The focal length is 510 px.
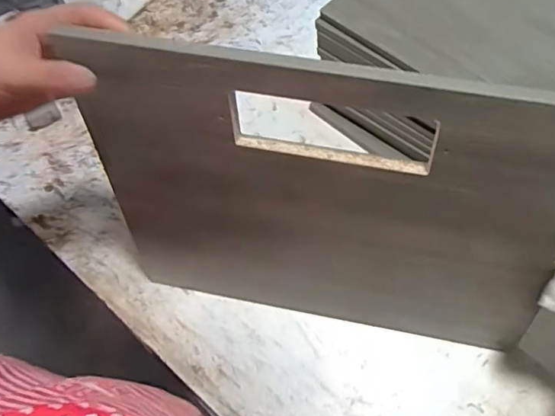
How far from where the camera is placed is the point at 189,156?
0.396 metres

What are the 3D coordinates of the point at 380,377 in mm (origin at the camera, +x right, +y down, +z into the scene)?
(102, 165, 502)

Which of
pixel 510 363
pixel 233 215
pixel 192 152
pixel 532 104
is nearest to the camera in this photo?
pixel 532 104

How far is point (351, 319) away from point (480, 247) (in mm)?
183

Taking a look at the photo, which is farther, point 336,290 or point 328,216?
point 336,290

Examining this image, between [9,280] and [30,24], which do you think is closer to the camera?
[30,24]

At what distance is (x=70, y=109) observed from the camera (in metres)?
0.709

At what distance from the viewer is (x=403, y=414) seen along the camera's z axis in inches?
19.13

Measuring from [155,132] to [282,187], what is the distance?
0.104m

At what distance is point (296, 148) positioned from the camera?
1.199 ft

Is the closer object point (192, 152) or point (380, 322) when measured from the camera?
point (192, 152)

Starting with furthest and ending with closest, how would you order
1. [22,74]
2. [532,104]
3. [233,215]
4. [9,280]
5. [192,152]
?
[9,280] > [233,215] > [192,152] > [22,74] > [532,104]

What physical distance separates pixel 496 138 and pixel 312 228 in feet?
0.575

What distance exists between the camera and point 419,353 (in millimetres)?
506

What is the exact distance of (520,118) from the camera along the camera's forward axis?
0.946ft

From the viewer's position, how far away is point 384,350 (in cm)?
51.1

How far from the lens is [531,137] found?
295 mm

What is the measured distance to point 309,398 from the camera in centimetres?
50.3

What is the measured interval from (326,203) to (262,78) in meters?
0.122

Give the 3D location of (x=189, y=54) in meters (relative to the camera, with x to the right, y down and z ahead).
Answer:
(-0.055, -0.097, 0.322)

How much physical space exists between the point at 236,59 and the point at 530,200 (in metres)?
0.217

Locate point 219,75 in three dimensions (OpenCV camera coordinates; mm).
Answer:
(-36, -85, 326)

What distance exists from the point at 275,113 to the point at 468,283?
0.218 m
